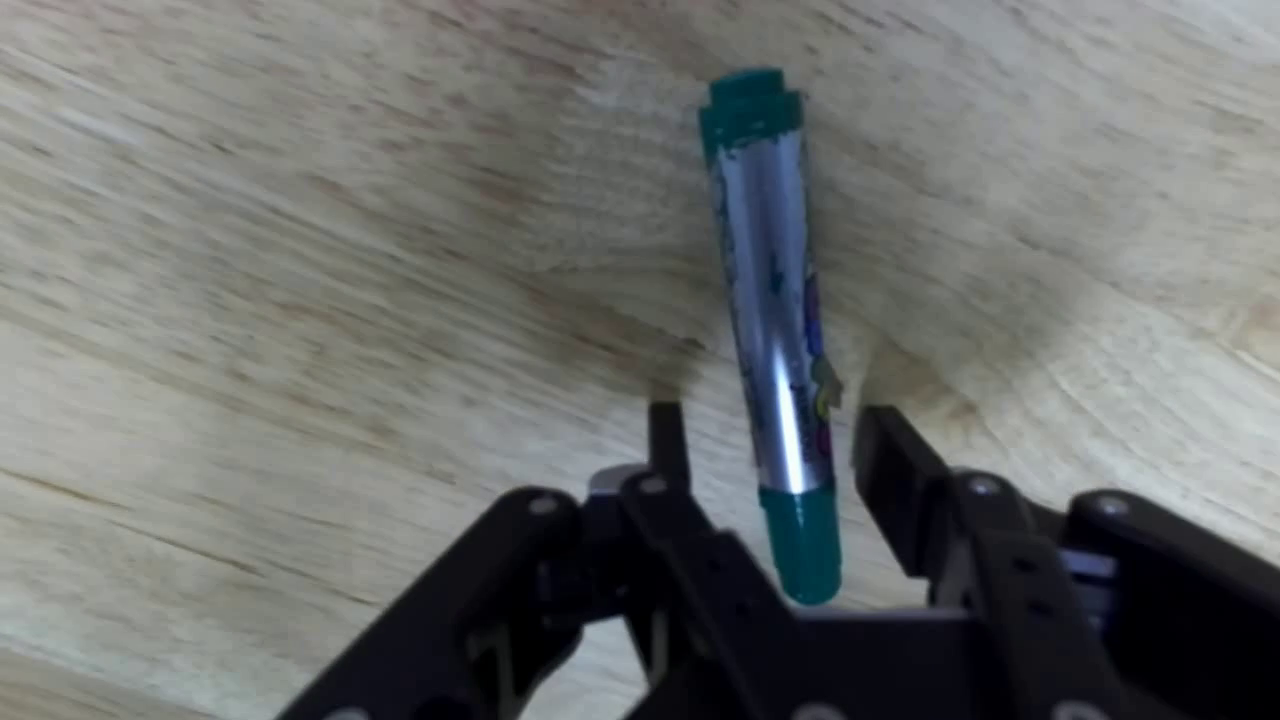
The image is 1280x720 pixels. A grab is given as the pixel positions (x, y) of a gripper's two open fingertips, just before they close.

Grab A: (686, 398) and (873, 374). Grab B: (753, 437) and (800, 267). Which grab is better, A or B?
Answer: A

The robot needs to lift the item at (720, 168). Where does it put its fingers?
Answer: [[685, 372], [868, 339]]

